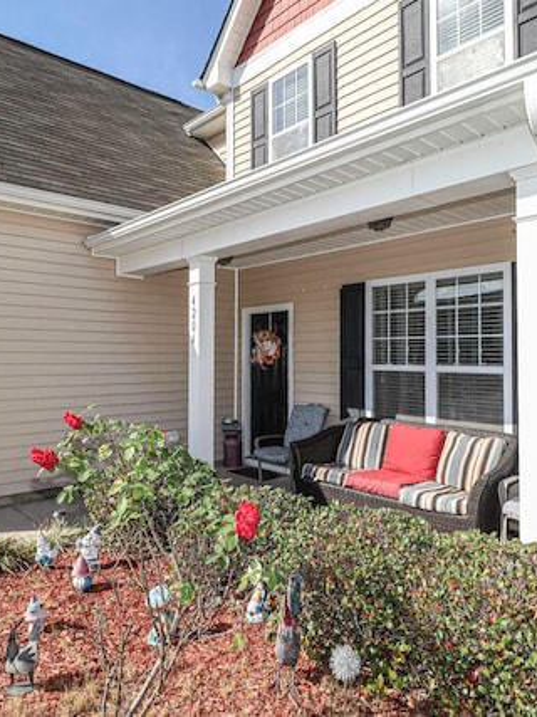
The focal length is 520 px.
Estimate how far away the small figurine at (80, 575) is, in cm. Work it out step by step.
Opposite edges: (80, 554), (80, 592)
True span ≈ 25.5 cm
Span in pixels = 592 − 554 = 38 px
Distance from the camera = focal length × true span ÷ span in pixels = 520 × 25.5 ÷ 38 = 348.9 cm
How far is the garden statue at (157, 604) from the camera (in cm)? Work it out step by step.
Opposite edges: (159, 584), (158, 645)
True span ≈ 32.2 cm
Span in pixels = √((159 − 158)² + (645 − 584)²) = 61 px
Distance from the camera = focal length × true span ÷ span in pixels = 520 × 32.2 ÷ 61 = 274.5 cm
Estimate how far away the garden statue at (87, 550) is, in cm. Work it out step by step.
Opposite edges: (95, 525), (95, 571)
True span ≈ 32.6 cm
Span in pixels = 571 − 525 = 46 px
Distance from the camera = focal length × true span ÷ span in pixels = 520 × 32.6 ÷ 46 = 368.5 cm
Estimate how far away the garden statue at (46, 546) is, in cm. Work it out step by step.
Opposite edges: (42, 529), (39, 566)
True span ≈ 27.1 cm
Span in pixels = √((42 − 39)² + (566 − 529)²) = 37 px
Distance from the camera = focal length × true span ÷ span in pixels = 520 × 27.1 ÷ 37 = 380.9 cm
